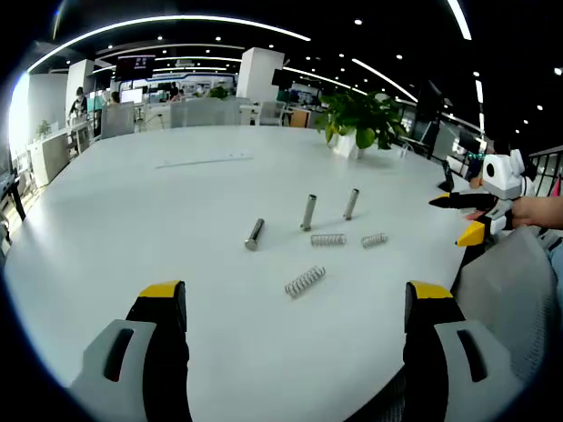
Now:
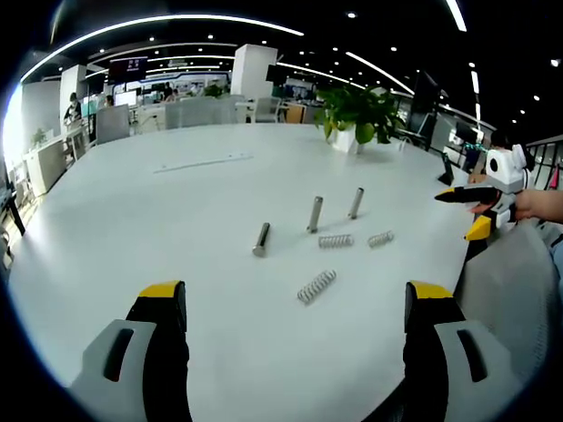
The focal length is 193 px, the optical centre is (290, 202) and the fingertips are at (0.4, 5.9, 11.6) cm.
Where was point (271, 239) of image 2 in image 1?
[264, 234]
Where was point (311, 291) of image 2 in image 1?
[299, 285]
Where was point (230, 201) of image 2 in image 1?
[227, 198]
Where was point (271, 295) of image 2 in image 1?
[260, 288]
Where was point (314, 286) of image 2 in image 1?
[302, 280]
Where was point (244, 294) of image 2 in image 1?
[234, 286]
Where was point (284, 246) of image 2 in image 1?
[277, 241]
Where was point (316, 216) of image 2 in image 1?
[309, 213]
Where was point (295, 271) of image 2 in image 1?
[285, 266]
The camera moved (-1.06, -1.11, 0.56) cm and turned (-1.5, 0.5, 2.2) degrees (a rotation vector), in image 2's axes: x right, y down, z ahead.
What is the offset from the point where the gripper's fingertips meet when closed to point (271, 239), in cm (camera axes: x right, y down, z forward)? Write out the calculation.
In image 1: (264, 234)
Lens distortion: small
Corrected for the turn = (264, 234) rotated by (1.5, -0.5, -2.2) degrees = (264, 230)
Parallax in y = 230 − 239 = -9 px, too small to triangulate
Estimated depth ≈ 26.5 cm
Right of the camera = (x − centre x) × depth ÷ focal length = (271 − 290) × 26.5 ÷ 193 = -2.6 cm
Down from the camera = (y − centre y) × depth ÷ focal length = (239 − 202) × 26.5 ÷ 193 = 5.1 cm
From the fingertips = (right, down, depth) − fingertips = (-2.6, 5.1, 26.5) − (0.4, 5.9, 11.6) = (-3.0, -0.8, 14.9) cm
If I closed now, would that point be between the fingertips? no
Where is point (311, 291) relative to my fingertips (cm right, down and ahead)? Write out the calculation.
In image 1: (299, 285)
Lens distortion: too large to triangulate
Estimated depth ≈ 19.1 cm
Right of the camera ≈ 2.3 cm
Down from the camera ≈ 9.7 cm
From the fingertips = (right, down, depth) − fingertips = (2.3, 9.7, 19.1) − (0.4, 5.9, 11.6) = (1.9, 3.8, 7.5) cm
If I closed now, would that point be between the fingertips? no
